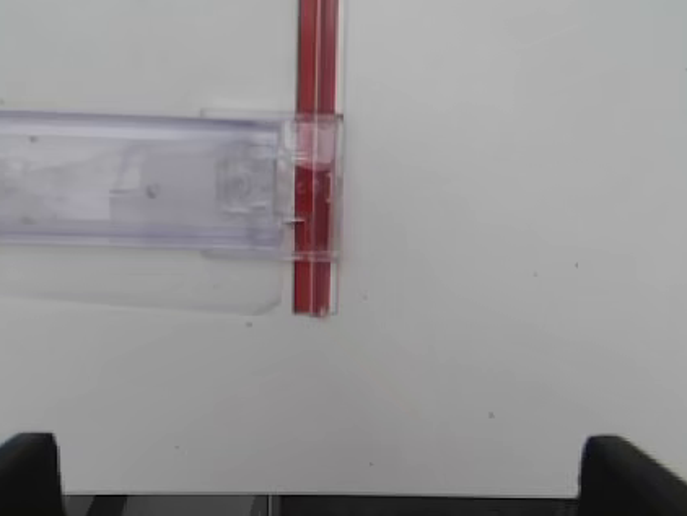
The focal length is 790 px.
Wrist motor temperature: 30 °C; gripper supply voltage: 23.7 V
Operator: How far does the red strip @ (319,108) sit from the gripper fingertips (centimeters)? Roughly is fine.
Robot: 12
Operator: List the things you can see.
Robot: clear plastic piece, red strip, white surface, dark gripper fingers
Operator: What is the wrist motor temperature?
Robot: The wrist motor temperature is 30 °C.
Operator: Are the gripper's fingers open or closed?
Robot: The gripper's fingers are open and set wide apart.
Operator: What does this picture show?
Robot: A clear plastic piece lies across a red strip on a speckled white surface, with dark gripper fingers at the bottom corners.
